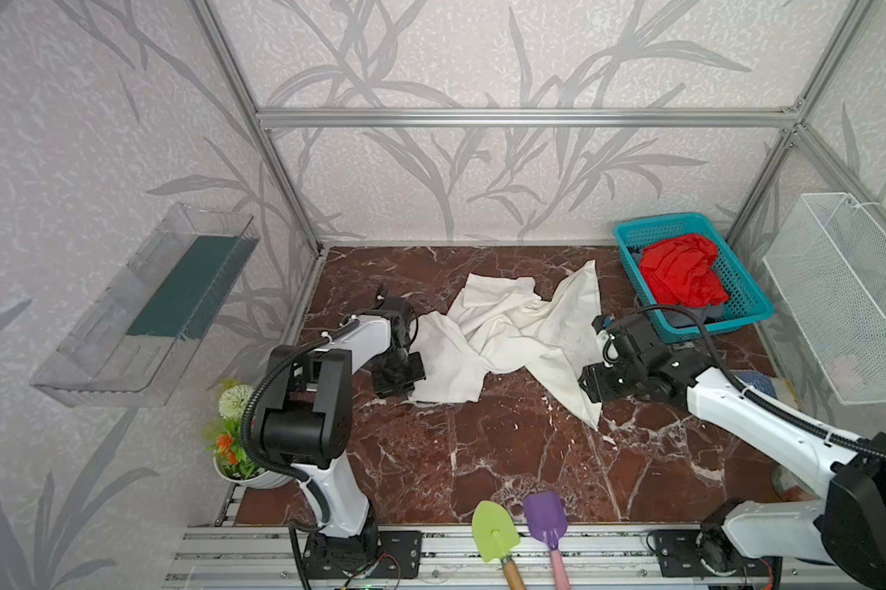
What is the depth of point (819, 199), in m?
0.83
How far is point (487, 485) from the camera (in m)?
0.83
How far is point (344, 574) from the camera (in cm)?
73.0
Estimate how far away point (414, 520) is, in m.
0.79
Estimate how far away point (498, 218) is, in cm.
122.8
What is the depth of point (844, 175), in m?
0.85
